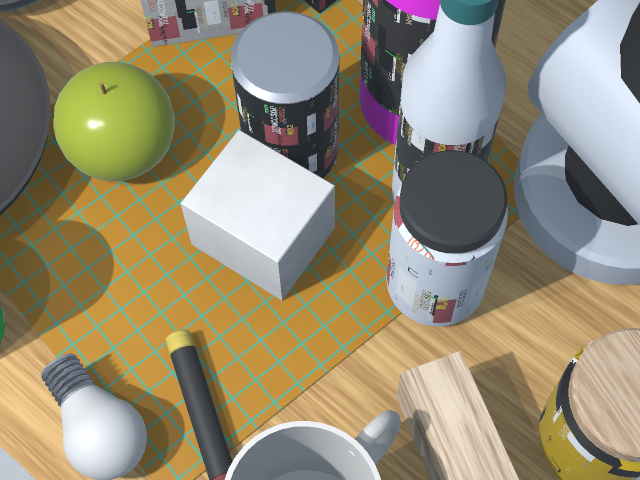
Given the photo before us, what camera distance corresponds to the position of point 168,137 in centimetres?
76.3

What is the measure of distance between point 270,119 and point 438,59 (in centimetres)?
12.4

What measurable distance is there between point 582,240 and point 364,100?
17.9 cm

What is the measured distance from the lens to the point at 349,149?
804 mm

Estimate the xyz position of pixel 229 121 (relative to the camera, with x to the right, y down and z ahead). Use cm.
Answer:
(-6.4, -8.4, 81.4)

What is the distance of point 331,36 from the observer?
700 millimetres

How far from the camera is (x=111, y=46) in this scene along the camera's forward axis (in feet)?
2.769

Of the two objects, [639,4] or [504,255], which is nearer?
[639,4]

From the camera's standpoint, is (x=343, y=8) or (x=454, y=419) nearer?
(x=454, y=419)

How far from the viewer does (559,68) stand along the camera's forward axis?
0.664 m

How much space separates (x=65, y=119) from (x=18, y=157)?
0.065 m

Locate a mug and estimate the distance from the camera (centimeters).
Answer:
[315,451], 66.4 centimeters

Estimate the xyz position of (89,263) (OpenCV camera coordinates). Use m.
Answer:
(-0.155, 0.016, 0.770)

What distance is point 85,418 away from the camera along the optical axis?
0.676 m

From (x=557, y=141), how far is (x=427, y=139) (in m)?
0.131

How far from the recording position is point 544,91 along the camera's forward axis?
2.234ft

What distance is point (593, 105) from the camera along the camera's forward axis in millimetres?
653

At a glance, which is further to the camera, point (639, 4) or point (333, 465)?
point (333, 465)

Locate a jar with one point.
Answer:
[445, 236]
